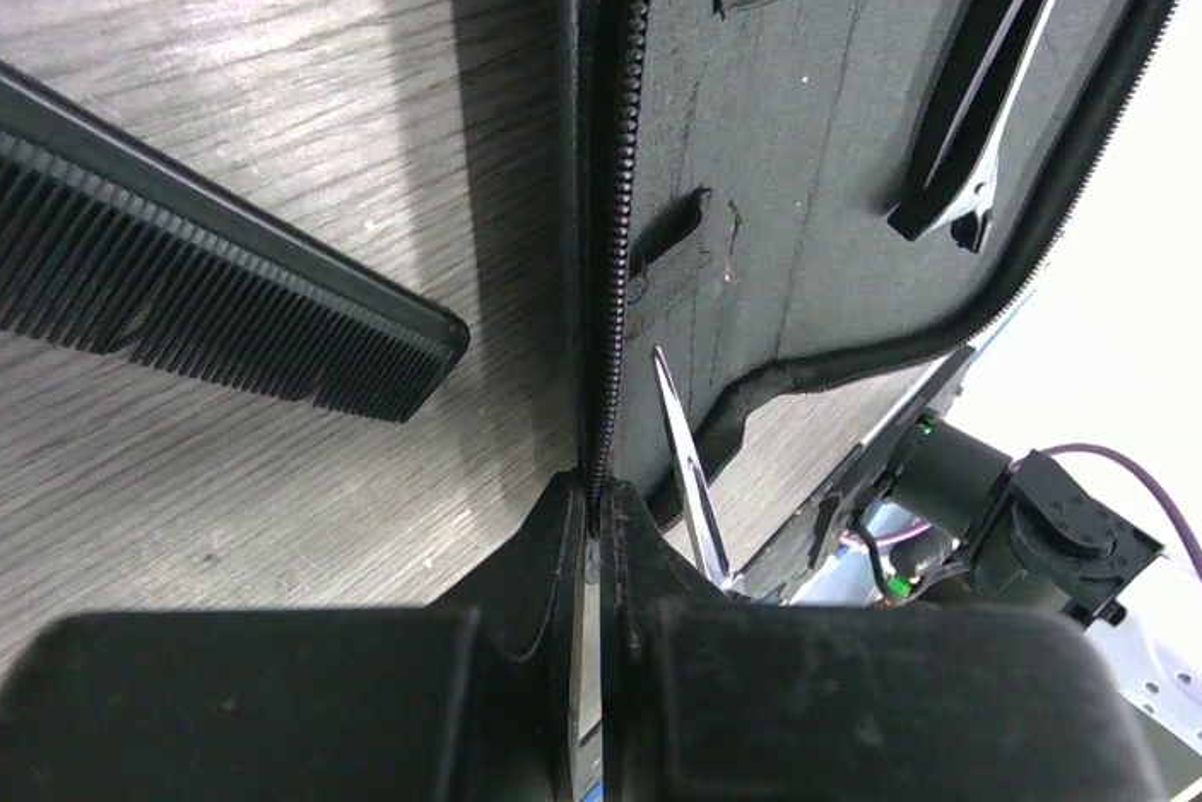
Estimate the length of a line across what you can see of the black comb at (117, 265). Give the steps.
Real size ≈ 2.3 cm
Edge pixels: (72, 346), (175, 163)
Apparent size = √((175 − 72)² + (346 − 163)²) = 210 px
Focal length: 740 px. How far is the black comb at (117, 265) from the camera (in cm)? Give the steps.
Depth = focal length × real size ÷ apparent size = 740 × 2.3 ÷ 210 = 8.1 cm
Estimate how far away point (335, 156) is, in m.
0.10
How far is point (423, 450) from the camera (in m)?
0.14
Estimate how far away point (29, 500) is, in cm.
8.6
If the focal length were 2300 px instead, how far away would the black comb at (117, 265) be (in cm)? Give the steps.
Depth = focal length × real size ÷ apparent size = 2300 × 2.3 ÷ 210 = 25.2 cm
